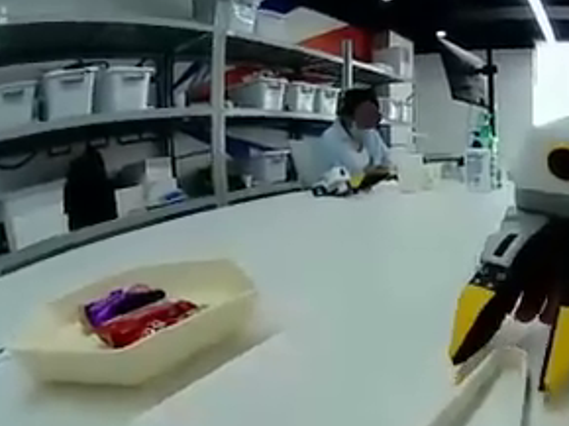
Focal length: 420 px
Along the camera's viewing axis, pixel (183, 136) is 315.5 cm out.
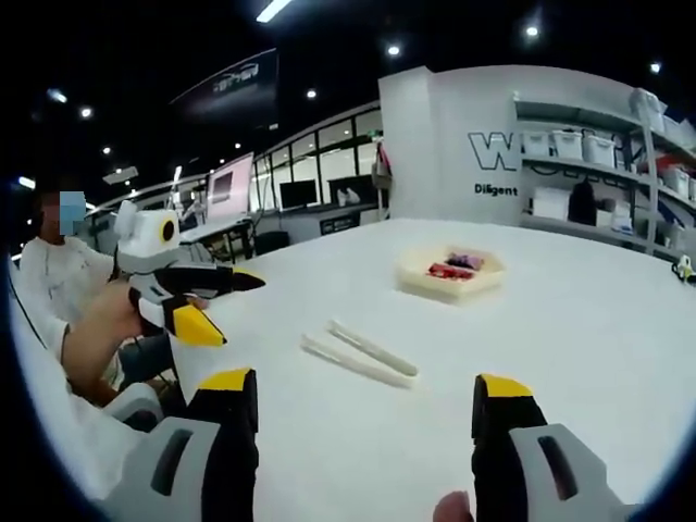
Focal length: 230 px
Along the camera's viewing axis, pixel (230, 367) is 22.5 cm out.
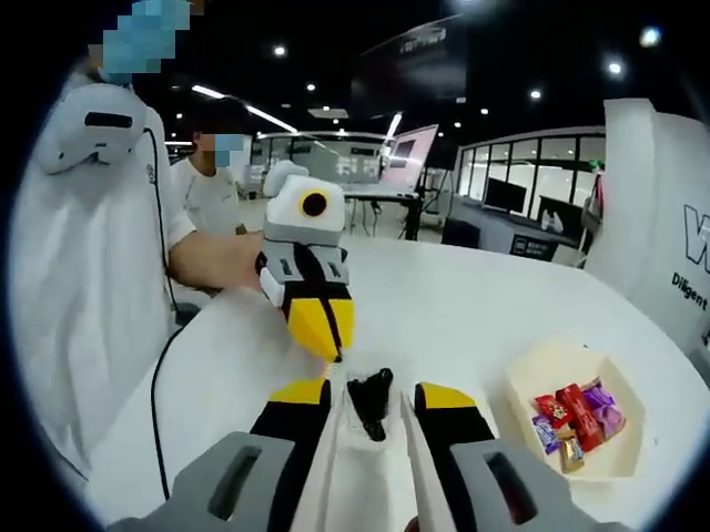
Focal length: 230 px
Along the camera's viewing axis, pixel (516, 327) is 30.6 cm out.
